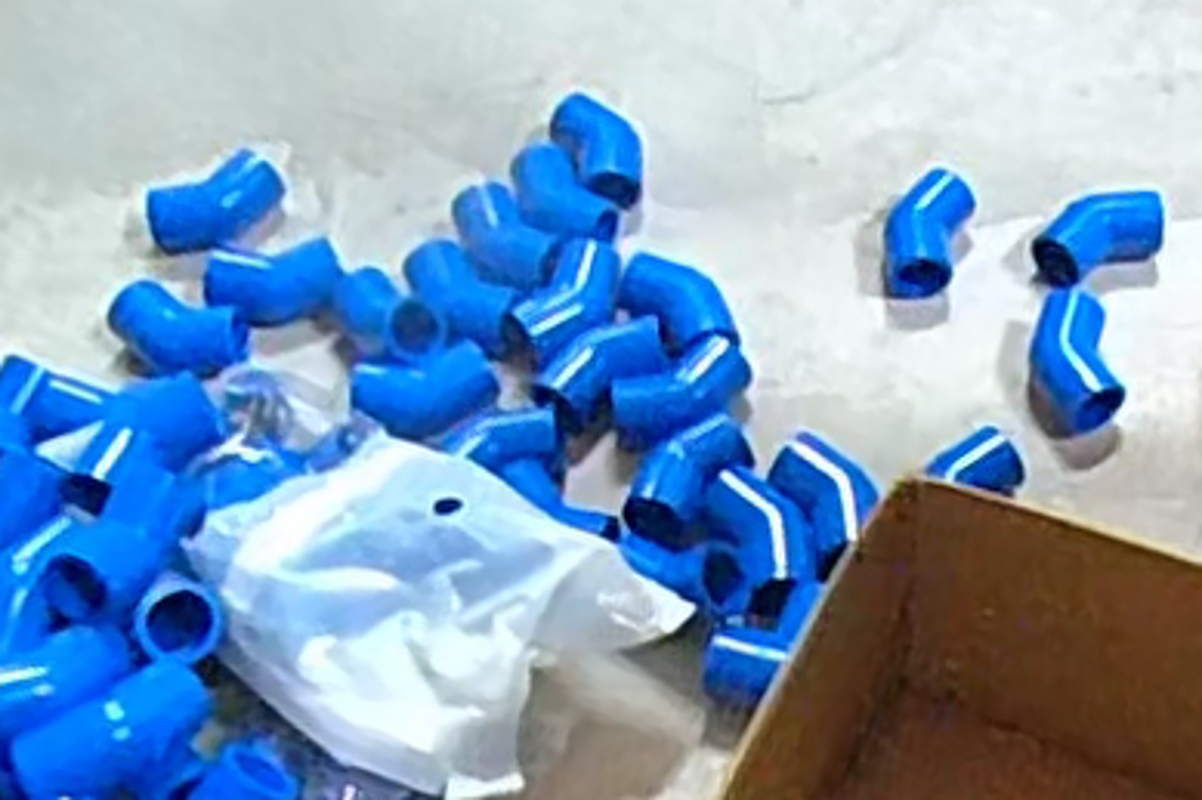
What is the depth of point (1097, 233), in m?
0.72
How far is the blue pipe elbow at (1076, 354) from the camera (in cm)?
68.5
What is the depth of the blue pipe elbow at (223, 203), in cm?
73.8
